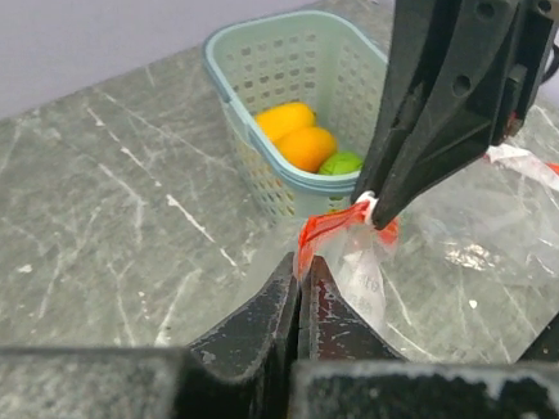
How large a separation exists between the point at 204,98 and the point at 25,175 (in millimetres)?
273

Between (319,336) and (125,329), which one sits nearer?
(319,336)

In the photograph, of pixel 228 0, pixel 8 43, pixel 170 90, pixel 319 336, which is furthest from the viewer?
pixel 228 0

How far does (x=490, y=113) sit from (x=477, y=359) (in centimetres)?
35.1

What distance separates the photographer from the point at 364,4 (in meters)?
1.003

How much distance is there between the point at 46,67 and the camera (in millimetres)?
748

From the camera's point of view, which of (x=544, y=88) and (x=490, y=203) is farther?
(x=544, y=88)

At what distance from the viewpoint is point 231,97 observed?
1.706 feet

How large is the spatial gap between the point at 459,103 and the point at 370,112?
0.420 metres

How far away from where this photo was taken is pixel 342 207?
0.475 meters

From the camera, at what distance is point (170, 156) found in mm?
706

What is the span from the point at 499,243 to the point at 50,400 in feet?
2.102

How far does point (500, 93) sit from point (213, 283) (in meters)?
0.409

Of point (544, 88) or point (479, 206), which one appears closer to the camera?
point (479, 206)

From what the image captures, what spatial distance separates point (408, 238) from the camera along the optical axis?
61.4 centimetres

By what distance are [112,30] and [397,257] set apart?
0.541 meters

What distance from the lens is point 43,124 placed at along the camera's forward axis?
74.6 centimetres

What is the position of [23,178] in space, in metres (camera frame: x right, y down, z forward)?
(-0.327, -0.041, 0.676)

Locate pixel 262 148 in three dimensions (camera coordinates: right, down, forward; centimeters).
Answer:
(-1.5, -5.7, 47.2)

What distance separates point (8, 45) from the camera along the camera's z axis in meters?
0.696

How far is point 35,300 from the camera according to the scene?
560 millimetres

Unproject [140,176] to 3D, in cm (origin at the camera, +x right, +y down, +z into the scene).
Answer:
(-18.0, -4.3, 67.9)

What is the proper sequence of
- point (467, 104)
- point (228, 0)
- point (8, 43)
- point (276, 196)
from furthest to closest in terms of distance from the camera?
point (228, 0) → point (8, 43) → point (276, 196) → point (467, 104)
